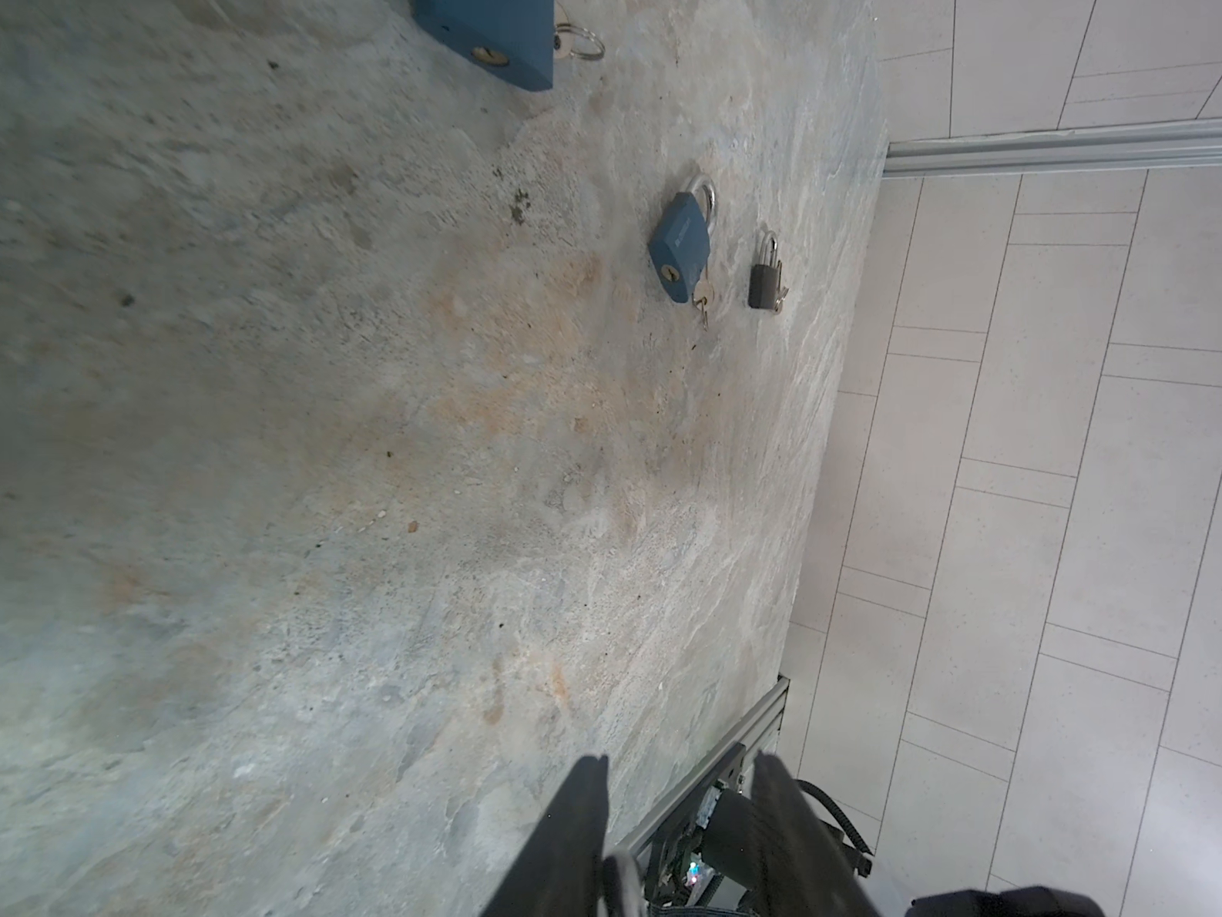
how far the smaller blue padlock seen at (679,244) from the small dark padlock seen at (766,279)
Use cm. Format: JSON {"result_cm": 14.2}
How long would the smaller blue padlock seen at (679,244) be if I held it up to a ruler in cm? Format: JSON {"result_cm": 6.6}
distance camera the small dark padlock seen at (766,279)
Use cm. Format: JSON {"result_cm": 38.1}
